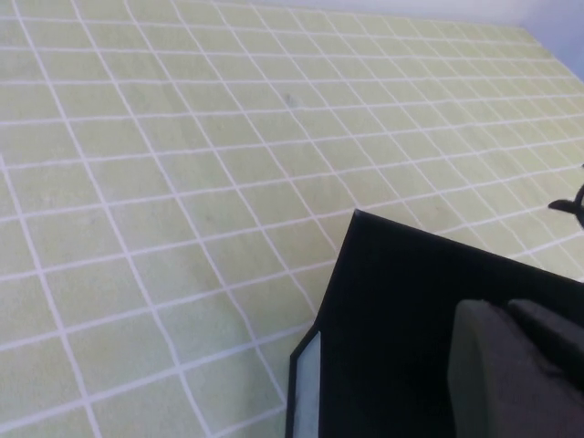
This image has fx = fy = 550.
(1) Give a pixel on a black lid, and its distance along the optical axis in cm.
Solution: (401, 310), 29.9 cm
